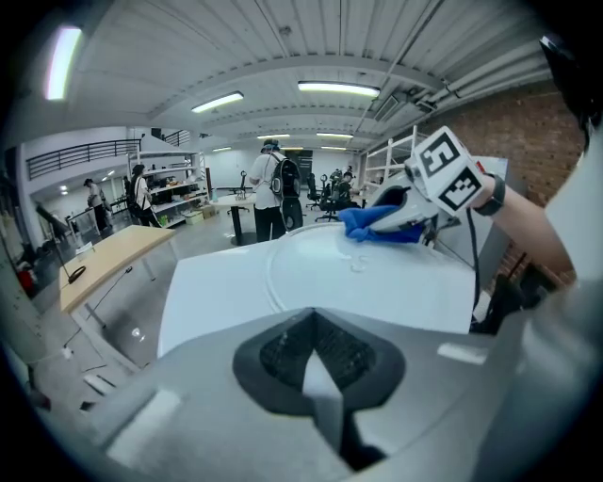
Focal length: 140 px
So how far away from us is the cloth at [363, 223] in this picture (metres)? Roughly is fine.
Roughly 0.23 m.
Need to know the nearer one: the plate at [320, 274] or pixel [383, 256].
The plate at [320, 274].
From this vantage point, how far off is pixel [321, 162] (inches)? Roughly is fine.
Roughly 184 in.
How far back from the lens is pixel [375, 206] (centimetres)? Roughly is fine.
Roughly 23 cm.
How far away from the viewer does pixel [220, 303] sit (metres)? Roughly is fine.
Roughly 0.13 m.
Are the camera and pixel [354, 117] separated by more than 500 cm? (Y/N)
N.
